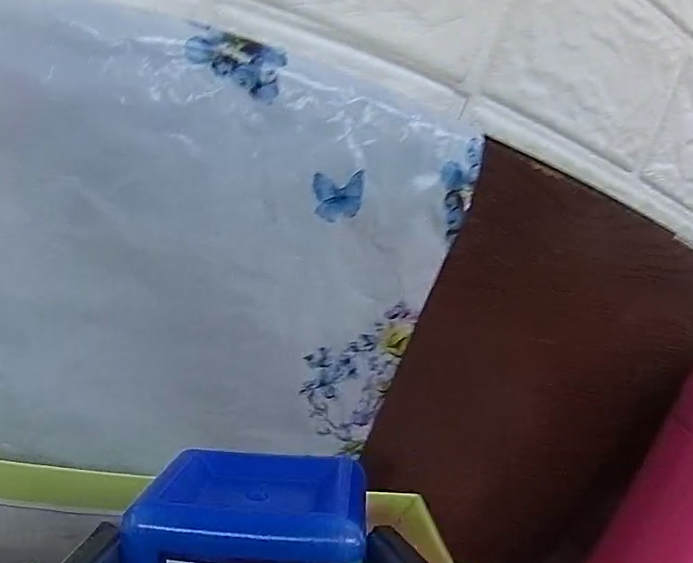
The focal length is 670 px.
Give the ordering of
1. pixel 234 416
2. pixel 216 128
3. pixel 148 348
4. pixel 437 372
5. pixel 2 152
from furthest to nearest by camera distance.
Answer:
1. pixel 437 372
2. pixel 234 416
3. pixel 148 348
4. pixel 216 128
5. pixel 2 152

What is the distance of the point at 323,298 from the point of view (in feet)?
0.769

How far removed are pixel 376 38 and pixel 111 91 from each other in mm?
96

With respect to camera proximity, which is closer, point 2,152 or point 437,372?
point 2,152

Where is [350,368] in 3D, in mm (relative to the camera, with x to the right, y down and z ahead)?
(1, 33, 252)

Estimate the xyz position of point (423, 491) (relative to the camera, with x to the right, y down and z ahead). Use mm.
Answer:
(37, 96, 298)

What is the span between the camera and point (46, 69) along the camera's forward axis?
0.171 metres

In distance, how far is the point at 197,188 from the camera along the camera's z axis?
20.2cm

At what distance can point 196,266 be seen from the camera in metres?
0.212

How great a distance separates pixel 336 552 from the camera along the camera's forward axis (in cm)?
11.4

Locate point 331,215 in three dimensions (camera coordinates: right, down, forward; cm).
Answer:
(-0.5, -2.2, 22.2)

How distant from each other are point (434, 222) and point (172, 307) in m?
0.096

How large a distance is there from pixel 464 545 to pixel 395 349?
139 mm

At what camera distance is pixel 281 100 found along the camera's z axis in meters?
0.201

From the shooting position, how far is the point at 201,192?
0.203 m

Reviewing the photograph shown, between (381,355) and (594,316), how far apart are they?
0.349 feet

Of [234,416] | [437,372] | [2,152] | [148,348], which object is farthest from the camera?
[437,372]

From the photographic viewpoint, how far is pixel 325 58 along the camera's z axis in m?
0.222

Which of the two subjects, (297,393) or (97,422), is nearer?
(97,422)

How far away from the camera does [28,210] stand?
0.606 ft

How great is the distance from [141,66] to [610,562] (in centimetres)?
32.2

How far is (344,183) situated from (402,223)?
0.027 m
